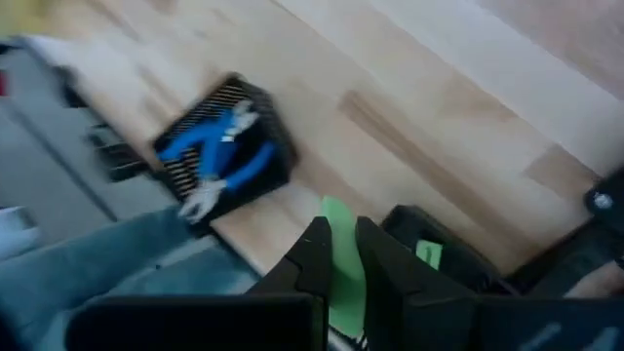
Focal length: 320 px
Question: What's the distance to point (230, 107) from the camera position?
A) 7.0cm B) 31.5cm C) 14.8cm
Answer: B

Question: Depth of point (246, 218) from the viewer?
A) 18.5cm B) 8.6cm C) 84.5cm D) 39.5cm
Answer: D

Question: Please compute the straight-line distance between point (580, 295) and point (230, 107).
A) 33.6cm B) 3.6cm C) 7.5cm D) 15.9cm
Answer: A

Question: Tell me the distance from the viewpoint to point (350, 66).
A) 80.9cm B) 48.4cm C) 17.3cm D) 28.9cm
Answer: D

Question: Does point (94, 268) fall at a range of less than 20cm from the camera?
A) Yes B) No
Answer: B

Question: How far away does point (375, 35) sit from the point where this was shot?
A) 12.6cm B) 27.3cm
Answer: B

